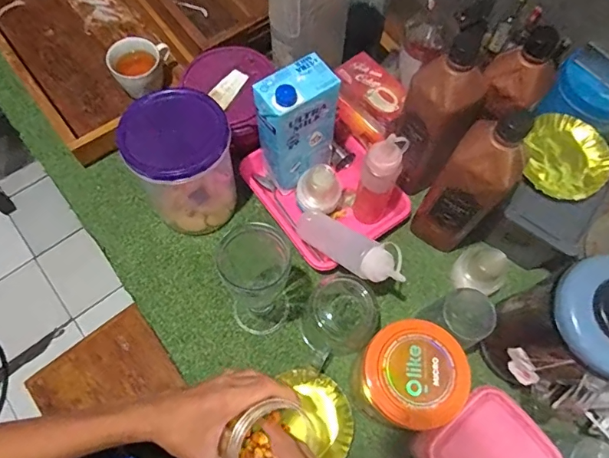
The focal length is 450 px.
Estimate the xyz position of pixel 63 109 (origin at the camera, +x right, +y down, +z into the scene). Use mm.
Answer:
(-387, -192, 716)

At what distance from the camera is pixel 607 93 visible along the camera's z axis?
4.482ft

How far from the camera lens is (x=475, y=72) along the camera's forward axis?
51.6 cm

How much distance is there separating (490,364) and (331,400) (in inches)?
8.82

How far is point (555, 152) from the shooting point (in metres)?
0.626

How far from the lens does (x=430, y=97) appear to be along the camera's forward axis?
53.8cm

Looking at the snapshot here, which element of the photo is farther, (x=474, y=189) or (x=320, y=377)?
(x=320, y=377)

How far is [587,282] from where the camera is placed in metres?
0.435

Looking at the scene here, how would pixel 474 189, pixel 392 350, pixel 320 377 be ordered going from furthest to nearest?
1. pixel 320 377
2. pixel 474 189
3. pixel 392 350

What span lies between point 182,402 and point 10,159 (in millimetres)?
1943

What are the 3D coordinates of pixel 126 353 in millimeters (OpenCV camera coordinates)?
(-545, 380, 1361)

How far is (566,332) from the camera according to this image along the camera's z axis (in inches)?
17.39

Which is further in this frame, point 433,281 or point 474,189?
point 433,281

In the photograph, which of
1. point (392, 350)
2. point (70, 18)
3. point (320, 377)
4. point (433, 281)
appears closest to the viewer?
point (392, 350)

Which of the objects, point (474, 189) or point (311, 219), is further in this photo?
point (311, 219)

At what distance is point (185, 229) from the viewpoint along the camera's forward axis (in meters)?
0.666

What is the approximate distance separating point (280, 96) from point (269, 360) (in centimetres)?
34.1

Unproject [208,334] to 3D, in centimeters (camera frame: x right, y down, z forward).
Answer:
(-13.2, 14.4, 61.2)

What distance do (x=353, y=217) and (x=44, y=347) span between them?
141.0 cm

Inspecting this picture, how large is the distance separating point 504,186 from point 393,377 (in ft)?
0.778

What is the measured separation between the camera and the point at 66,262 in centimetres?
181.7

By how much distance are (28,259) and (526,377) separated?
180.3cm

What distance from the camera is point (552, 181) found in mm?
612
